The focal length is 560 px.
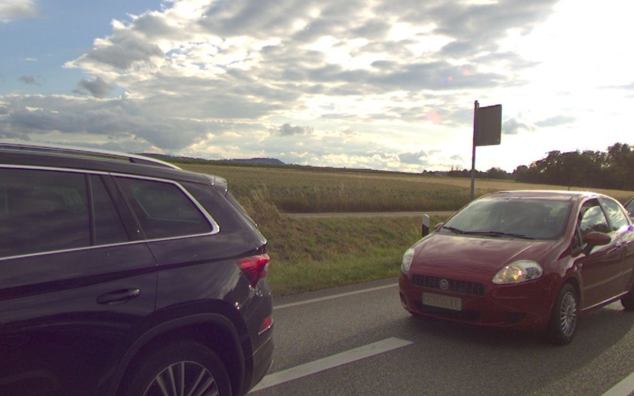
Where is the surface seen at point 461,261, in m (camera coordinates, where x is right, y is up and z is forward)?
(1.40, -0.60, 5.95)

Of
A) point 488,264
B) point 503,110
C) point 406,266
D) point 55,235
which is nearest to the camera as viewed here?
point 55,235

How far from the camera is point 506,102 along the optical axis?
15280 millimetres

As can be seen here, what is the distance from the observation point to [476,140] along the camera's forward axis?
15847mm

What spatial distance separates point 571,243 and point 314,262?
18.9 feet

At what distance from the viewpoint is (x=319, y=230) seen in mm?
14945

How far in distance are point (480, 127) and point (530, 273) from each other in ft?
35.2

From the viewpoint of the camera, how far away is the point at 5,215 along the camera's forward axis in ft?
7.19

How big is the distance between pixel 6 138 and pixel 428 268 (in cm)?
457

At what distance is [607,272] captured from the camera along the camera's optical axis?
22.0ft

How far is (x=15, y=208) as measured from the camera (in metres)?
2.16

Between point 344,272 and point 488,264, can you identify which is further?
point 344,272

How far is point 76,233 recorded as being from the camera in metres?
2.57

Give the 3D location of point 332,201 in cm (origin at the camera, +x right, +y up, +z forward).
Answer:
(51, -11, 2209)

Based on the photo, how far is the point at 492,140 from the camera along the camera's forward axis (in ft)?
51.3

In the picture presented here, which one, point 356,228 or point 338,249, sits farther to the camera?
point 356,228

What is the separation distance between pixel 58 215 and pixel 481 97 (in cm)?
1447

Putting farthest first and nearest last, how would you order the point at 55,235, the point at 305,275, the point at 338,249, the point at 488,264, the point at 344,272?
the point at 338,249 → the point at 344,272 → the point at 305,275 → the point at 488,264 → the point at 55,235

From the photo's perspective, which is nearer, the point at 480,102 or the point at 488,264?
the point at 488,264

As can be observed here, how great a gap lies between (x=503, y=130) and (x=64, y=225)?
46.3 ft

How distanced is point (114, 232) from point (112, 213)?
0.09 meters

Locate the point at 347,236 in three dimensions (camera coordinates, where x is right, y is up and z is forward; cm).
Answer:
(74, -97, 1504)

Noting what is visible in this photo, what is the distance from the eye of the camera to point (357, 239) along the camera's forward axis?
15.2 meters
